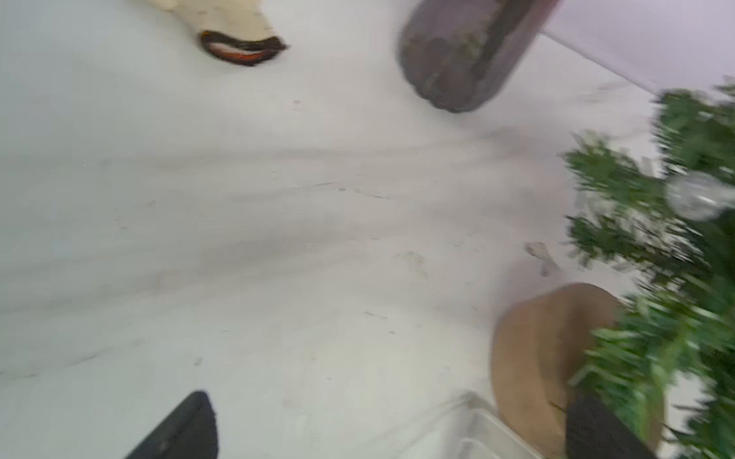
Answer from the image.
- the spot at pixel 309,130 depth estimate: 12.8 inches
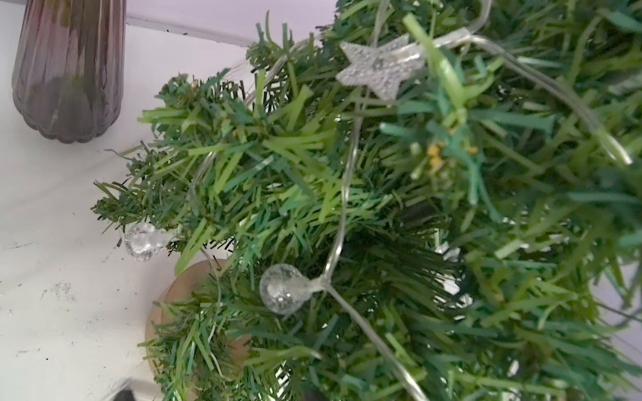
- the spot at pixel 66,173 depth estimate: 13.2 inches
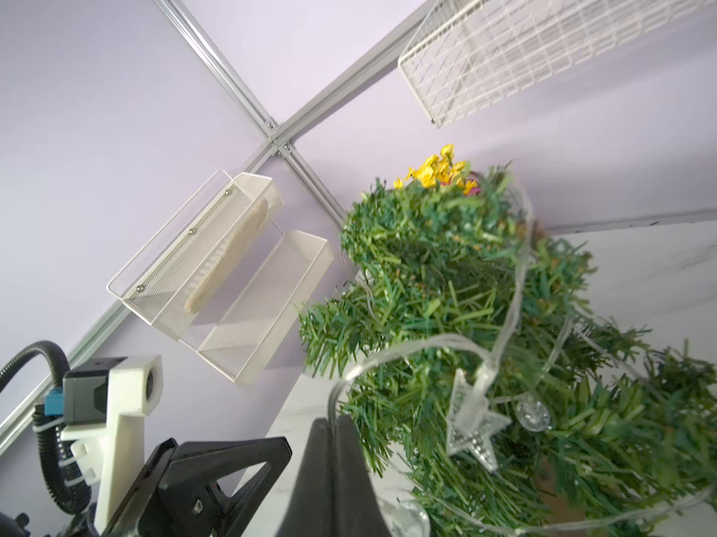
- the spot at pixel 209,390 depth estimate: 25.0 inches
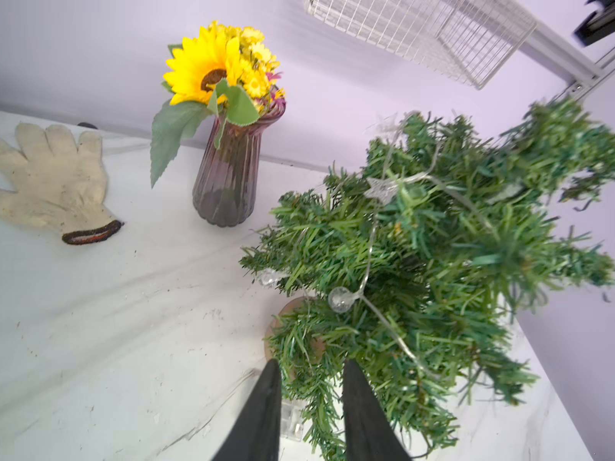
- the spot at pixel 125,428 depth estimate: 11.2 inches
